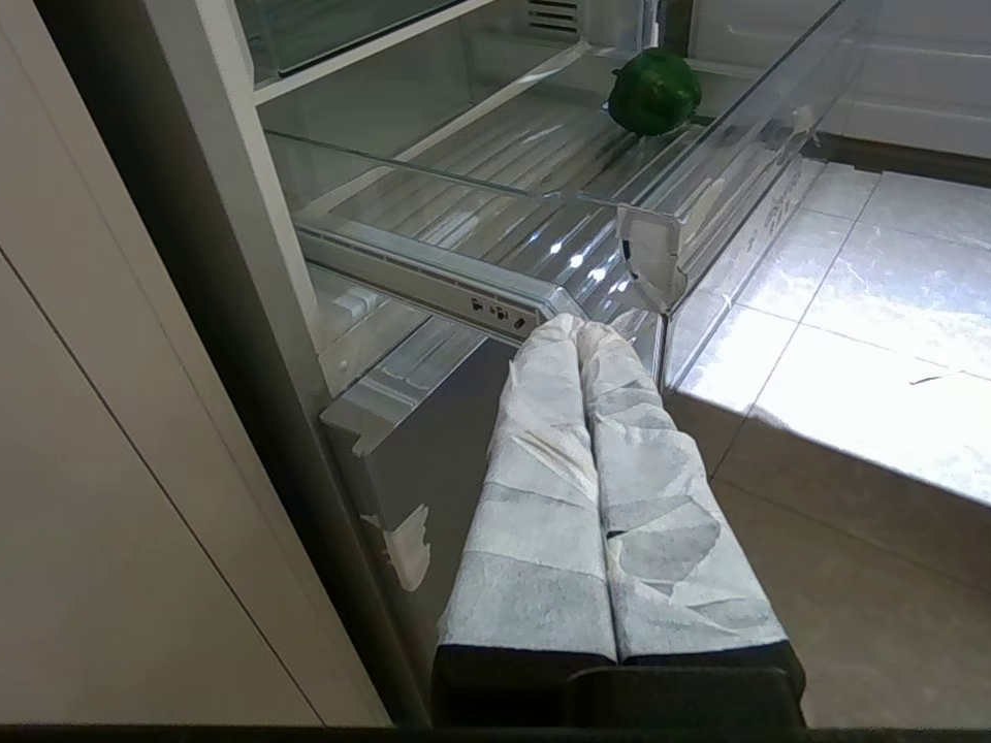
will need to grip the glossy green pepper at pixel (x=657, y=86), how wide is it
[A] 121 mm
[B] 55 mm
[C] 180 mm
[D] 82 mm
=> D
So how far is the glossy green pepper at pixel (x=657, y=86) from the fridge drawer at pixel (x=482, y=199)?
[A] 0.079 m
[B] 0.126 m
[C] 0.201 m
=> C
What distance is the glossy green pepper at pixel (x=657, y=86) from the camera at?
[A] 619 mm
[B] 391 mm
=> A
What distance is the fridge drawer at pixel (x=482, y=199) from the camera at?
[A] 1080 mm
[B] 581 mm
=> B
